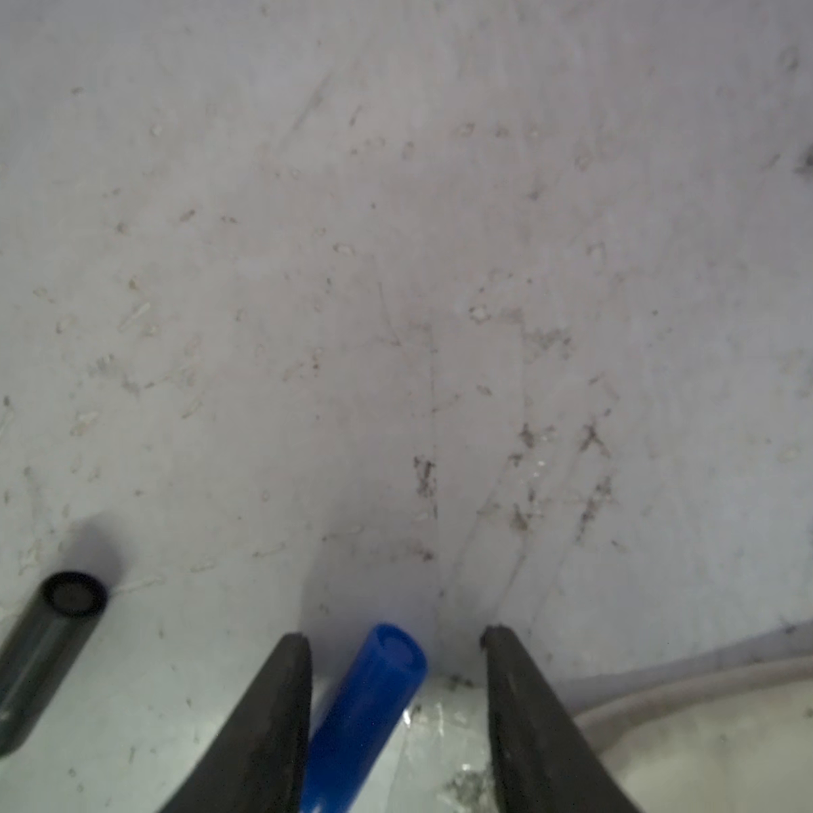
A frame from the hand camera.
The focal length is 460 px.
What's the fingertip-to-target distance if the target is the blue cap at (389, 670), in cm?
Close to 0.5 cm.
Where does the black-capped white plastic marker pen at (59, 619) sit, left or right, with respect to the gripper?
From what I can see, left.
